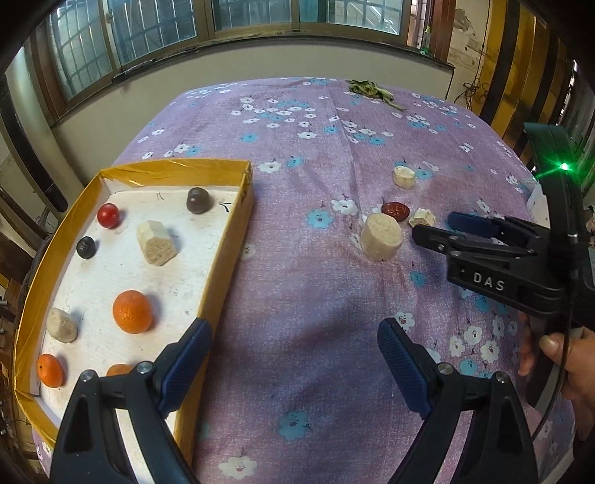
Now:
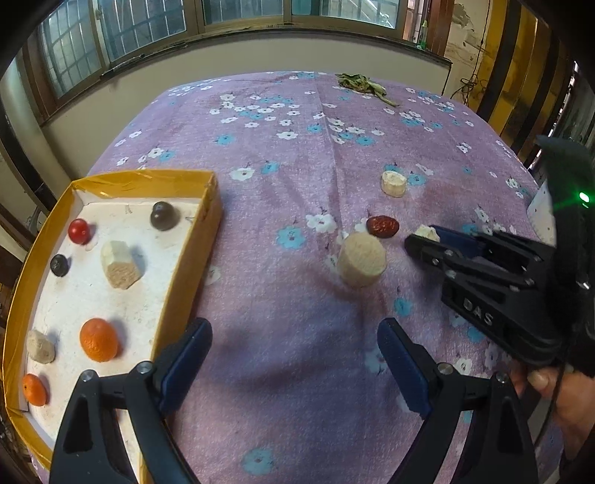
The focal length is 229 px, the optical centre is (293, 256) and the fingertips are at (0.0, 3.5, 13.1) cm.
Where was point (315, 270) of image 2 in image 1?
[342, 246]
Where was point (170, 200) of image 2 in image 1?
[204, 187]
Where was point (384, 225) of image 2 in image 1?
[397, 209]
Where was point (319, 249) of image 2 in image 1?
[345, 228]
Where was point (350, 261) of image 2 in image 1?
[372, 234]
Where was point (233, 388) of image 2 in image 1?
[270, 351]
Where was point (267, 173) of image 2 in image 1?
[293, 166]
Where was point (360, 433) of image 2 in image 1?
[388, 391]
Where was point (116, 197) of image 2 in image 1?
[147, 185]
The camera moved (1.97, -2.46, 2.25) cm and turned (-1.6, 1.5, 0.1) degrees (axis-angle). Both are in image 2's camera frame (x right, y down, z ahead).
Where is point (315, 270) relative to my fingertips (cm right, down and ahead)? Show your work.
Same point in image 1: (342, 246)
Lens distortion: small
Corrected for the turn = (342, 246) rotated by (1.6, -1.5, -0.1) degrees = (336, 240)
Disparity in y = 240 - 270 = -30 px
Pixels from centre = 240 - 256 = -16 px
Depth = (focal length * move down - pixels from centre * move ahead) / disparity = (229 * (-2.46) - (-16) * 2.25) / (-30) = (-563.34 - (-36)) / (-30) = -527.34 / (-30) = 17.6 cm
Right of the camera = (x - centre x) * depth / focal length = (315 - 293) * 17.6 / 229 = 1.7 cm
Down from the camera = (y - centre y) * depth / focal length = (270 - 256) * 17.6 / 229 = 1.1 cm
Offset = (right, down, depth) - fingertips = (1.7, 1.1, 17.6) - (0.0, 3.5, 13.1) = (1.7, -2.4, 4.5) cm
Between the fingers? no
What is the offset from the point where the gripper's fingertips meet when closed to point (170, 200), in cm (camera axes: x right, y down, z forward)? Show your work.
Same point in image 1: (204, 187)
Lens distortion: too large to triangulate
Estimated depth: about 20.4 cm
Right of the camera: about -12.5 cm
Down from the camera: about -5.7 cm
Offset = (right, down, depth) - fingertips = (-12.5, -5.7, 20.4) - (0.0, 3.5, 13.1) = (-12.5, -9.2, 7.3) cm
Between the fingers? no
